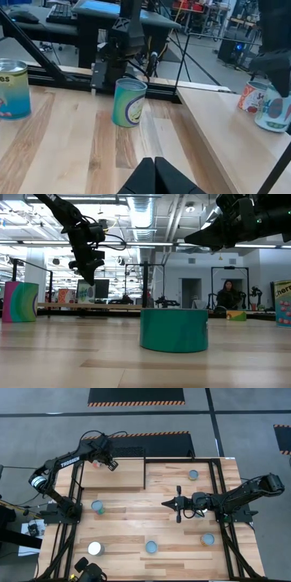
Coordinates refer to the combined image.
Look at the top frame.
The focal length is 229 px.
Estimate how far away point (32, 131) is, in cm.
43.0
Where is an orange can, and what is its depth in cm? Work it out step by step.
Location: (246, 96)
Edges: (246, 111), (258, 82)
Apparent size = √((258 − 246)² + (111 − 82)²) = 31 px
Physical size ≈ 7.0 cm
Distance = focal length × physical size / apparent size = 229 × 7.0 / 31 = 51.7 cm
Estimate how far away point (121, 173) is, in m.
0.370
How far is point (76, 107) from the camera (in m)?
0.537
